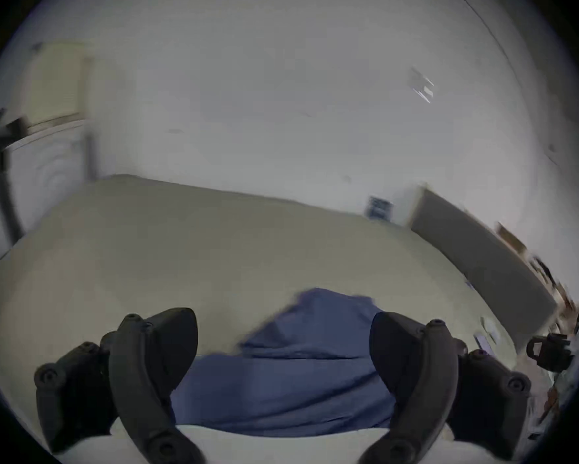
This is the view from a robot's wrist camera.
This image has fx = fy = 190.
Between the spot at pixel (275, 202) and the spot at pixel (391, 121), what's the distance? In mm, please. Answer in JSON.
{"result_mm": 831}
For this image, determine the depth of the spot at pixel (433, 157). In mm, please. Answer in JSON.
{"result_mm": 995}
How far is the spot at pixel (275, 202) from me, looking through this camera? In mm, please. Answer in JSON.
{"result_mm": 946}
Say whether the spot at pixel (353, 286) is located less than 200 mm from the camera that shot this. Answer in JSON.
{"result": false}
